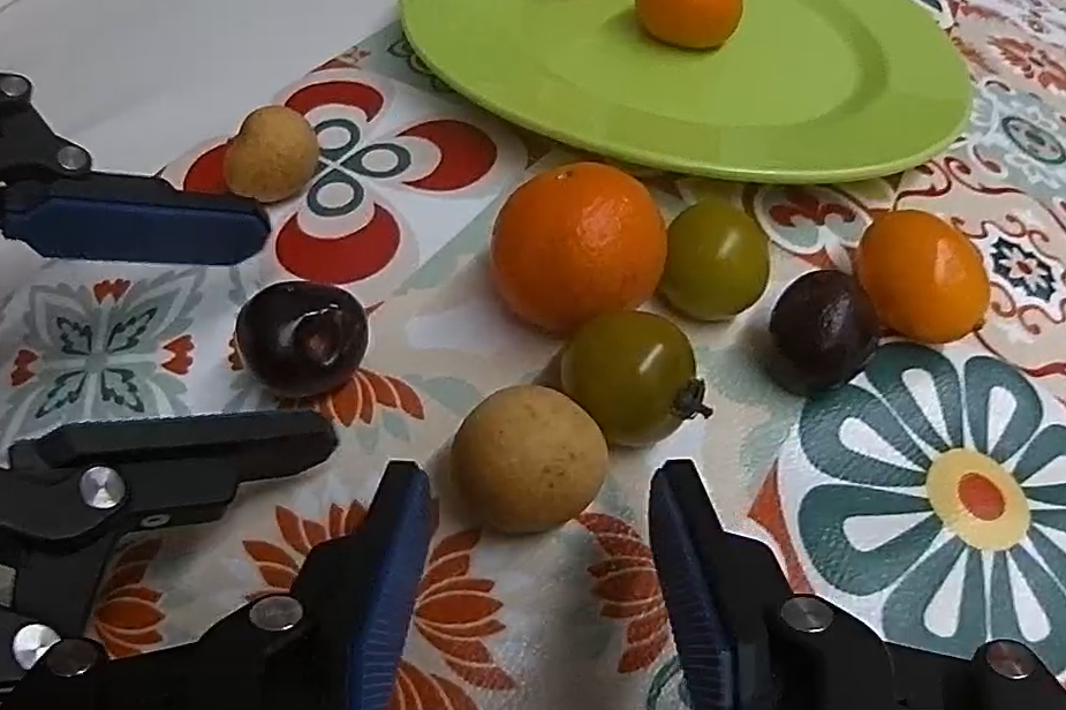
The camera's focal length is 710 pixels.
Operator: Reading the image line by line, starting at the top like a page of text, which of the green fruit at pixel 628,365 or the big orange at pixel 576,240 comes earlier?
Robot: The big orange.
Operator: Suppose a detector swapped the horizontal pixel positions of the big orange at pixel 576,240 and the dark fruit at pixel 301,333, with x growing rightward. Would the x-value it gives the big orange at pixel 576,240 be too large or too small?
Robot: Too small.
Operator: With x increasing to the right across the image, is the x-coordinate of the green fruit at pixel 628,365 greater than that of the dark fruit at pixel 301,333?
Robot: Yes.
